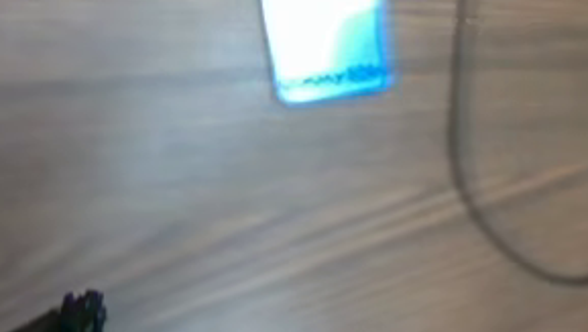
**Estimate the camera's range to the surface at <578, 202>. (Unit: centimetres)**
49.3

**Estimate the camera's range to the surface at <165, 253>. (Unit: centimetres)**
42.2

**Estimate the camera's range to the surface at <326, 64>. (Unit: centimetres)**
43.7

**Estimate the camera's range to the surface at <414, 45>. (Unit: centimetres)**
45.3

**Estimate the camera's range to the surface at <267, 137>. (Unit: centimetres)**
43.3

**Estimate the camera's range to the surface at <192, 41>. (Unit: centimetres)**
41.8

